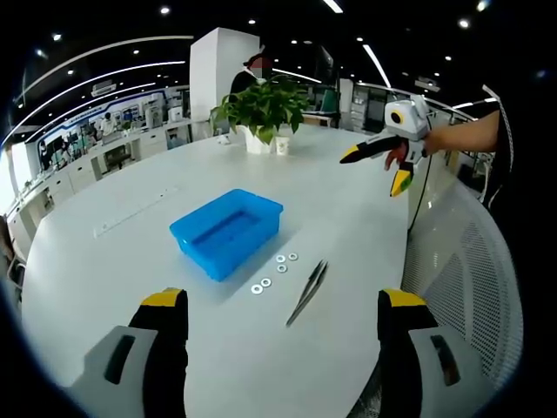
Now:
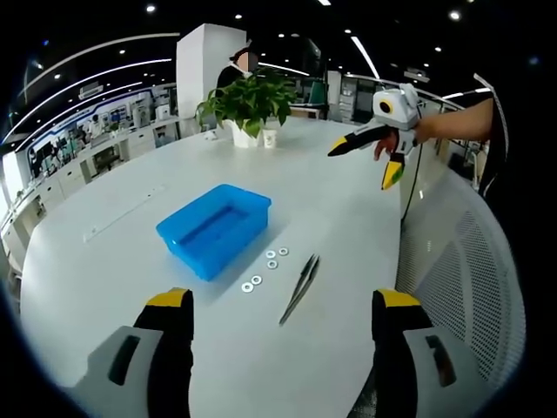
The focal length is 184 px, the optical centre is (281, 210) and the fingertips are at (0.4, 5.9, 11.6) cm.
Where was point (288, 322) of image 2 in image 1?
[294, 324]
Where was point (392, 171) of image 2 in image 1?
[401, 178]
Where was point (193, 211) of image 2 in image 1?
[206, 213]
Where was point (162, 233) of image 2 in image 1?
[175, 233]
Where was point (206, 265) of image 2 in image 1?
[218, 266]
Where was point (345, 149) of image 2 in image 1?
[357, 157]
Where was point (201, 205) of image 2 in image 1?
[214, 208]
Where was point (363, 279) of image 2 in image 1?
[369, 286]
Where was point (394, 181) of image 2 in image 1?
[403, 189]
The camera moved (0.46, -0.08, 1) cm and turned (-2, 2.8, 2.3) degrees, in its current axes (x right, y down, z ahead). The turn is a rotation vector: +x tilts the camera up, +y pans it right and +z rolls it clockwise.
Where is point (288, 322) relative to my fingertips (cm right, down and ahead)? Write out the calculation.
Match in image 1: (294, 324)
Lens distortion: too large to triangulate
Depth: about 18.8 cm
Right of the camera: about 0.7 cm
Down from the camera: about 13.3 cm
Offset = (right, down, depth) - fingertips = (0.7, 13.3, 18.8) - (0.4, 5.9, 11.6) = (0.3, 7.4, 7.2) cm
Between the fingers? no
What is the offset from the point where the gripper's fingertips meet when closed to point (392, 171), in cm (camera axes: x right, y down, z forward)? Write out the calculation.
Match in image 1: (401, 178)
Lens distortion: too large to triangulate
Depth: about 25.4 cm
Right of the camera: about 17.9 cm
Down from the camera: about -6.3 cm
Offset = (right, down, depth) - fingertips = (17.9, -6.3, 25.4) - (0.4, 5.9, 11.6) = (17.5, -12.2, 13.8) cm
Between the fingers? no
